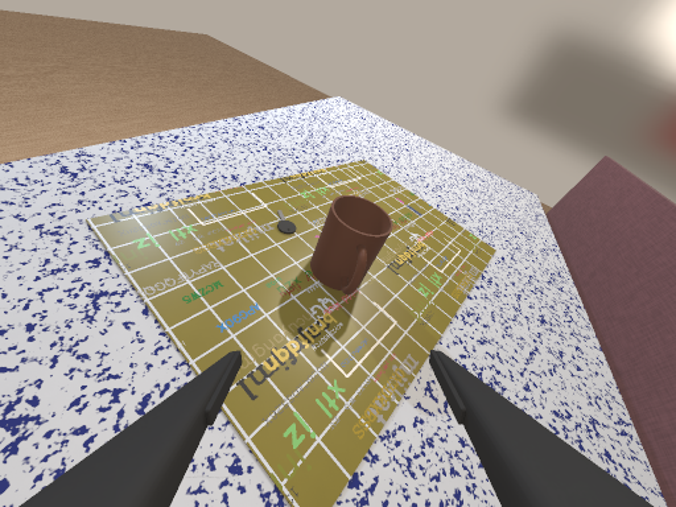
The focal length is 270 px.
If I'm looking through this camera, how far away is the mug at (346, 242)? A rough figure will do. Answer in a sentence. The estimated depth of the mug at (346, 242) from the camera is 0.31 metres.
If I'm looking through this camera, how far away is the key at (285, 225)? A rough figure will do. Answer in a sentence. The estimated depth of the key at (285, 225) from the camera is 0.42 metres.
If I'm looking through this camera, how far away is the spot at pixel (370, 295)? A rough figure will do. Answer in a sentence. The estimated depth of the spot at pixel (370, 295) from the camera is 0.37 metres.
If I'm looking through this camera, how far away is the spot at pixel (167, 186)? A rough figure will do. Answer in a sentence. The estimated depth of the spot at pixel (167, 186) from the camera is 0.40 metres.
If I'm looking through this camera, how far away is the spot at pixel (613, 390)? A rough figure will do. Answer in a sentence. The estimated depth of the spot at pixel (613, 390) from the camera is 0.40 metres.
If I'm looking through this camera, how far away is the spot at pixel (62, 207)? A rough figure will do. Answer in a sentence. The estimated depth of the spot at pixel (62, 207) from the camera is 0.32 metres.
